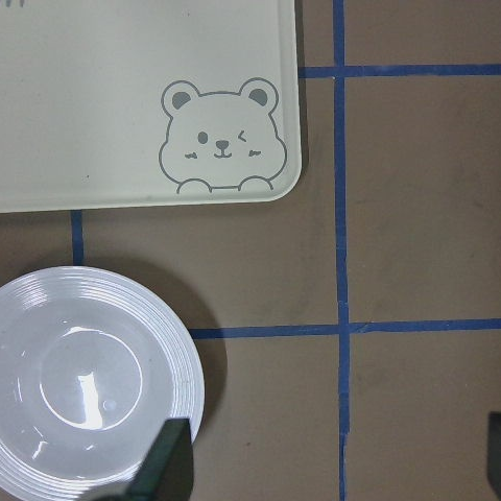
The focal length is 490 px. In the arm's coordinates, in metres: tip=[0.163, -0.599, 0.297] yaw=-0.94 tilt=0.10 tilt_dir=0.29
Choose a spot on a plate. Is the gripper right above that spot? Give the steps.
Plate: at (81, 360)
Going straight down, the gripper lands at: (304, 307)
Gap right in the image ≈ -0.207 m
Gap up in the image ≈ -0.043 m
Image right, in the arm's axes = (cos(yaw), sin(yaw)) = (cos(-0.94), sin(-0.94)) = (0.590, -0.808)
Image up, in the arm's axes = (-sin(yaw), cos(yaw)) = (0.808, 0.590)
Move = gap right · image right + gap up · image up = -0.207 · (0.590, -0.808) + (-0.043) · (0.808, 0.590) = (-0.157, 0.142) m
Target = tip + move = (0.163, -0.599) + (-0.157, 0.142) = (0.006, -0.457) m
Distance to move = √((-0.157)² + 0.142²) = 0.212 m
Lined up (within 0.02 m)? 0.212 ≥ 0.02, so no
